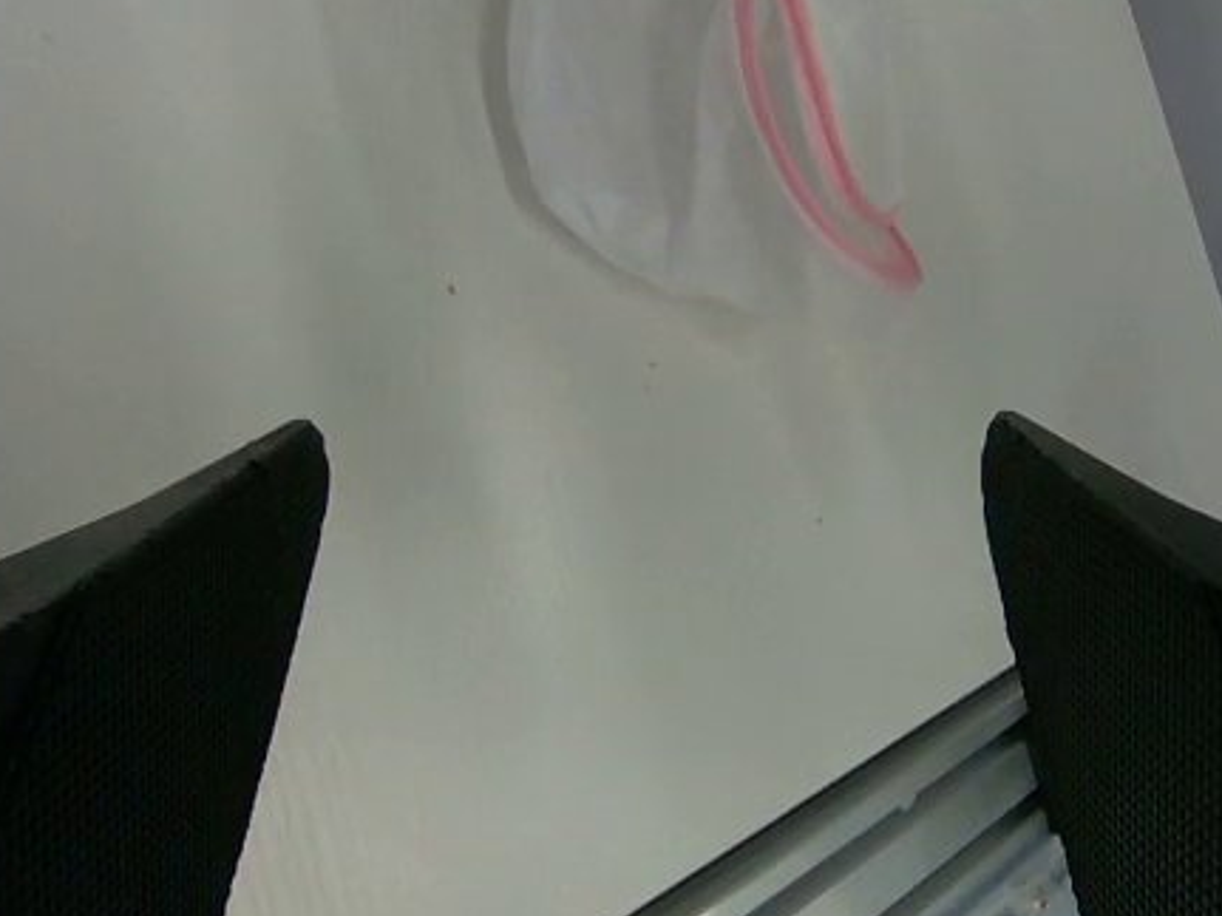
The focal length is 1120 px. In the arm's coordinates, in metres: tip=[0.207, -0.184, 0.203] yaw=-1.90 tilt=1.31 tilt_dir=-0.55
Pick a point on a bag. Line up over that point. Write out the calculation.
Bag: at (681, 60)
Spot straight below the gripper: (192, 569)
Offset right in the image: about 0.163 m
Offset up in the image: about 0.212 m
Image right, in the arm's axes = (cos(yaw), sin(yaw)) = (cos(-1.90), sin(-1.90)) = (-0.323, -0.946)
Image up, in the arm's axes = (-sin(yaw), cos(yaw)) = (0.946, -0.323)
Move = offset right * image right + offset up * image up = 0.163 * (-0.323, -0.946) + 0.212 * (0.946, -0.323) = (0.148, -0.223) m
Target = tip + move = (0.207, -0.184) + (0.148, -0.223) = (0.355, -0.407) m
Distance to move = sqrt(0.148^2 + (-0.223)^2) = 0.268 m
Lined up already (within 0.02 m)? 0.268 >= 0.02, so no
